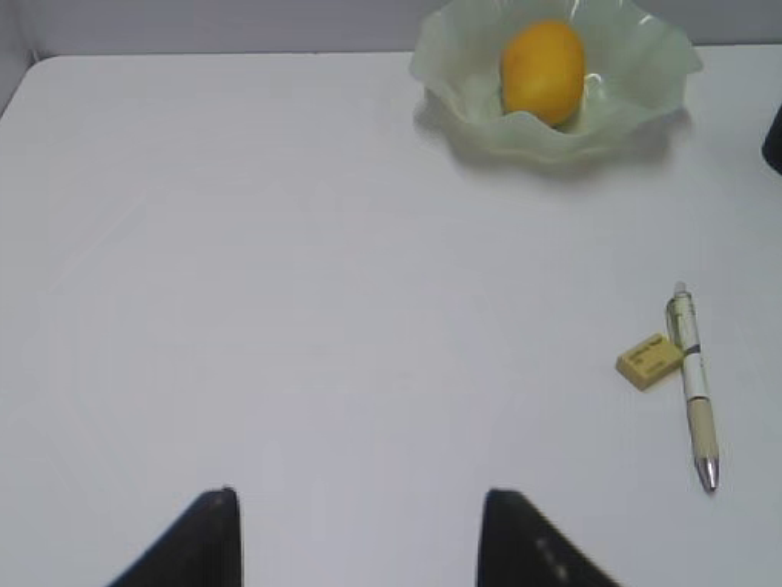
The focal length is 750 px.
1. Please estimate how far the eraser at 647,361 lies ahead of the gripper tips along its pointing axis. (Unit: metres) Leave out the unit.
0.296
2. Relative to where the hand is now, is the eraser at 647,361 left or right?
right
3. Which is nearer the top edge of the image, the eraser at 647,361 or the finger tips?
the eraser at 647,361
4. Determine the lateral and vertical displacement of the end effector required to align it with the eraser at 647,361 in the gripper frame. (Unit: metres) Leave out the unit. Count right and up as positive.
[0.169, -0.091]
